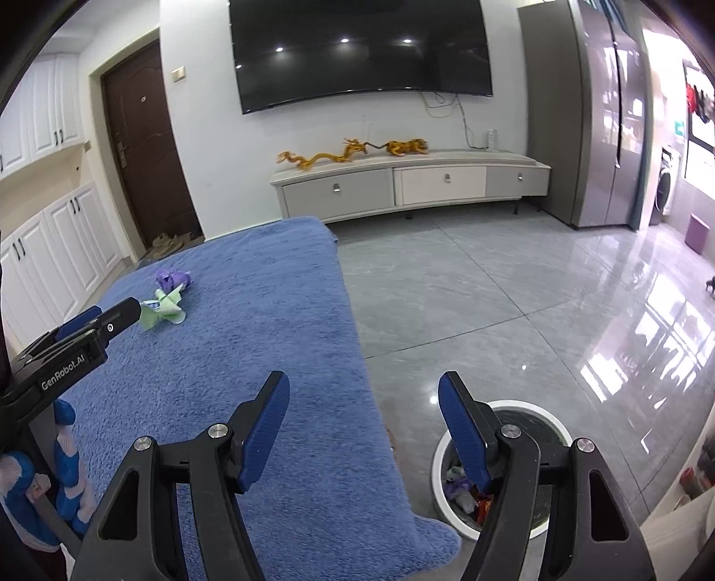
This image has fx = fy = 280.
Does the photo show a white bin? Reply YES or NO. YES
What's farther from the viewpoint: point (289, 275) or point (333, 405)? Point (289, 275)
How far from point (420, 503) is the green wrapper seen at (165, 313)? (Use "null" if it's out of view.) About 627 mm
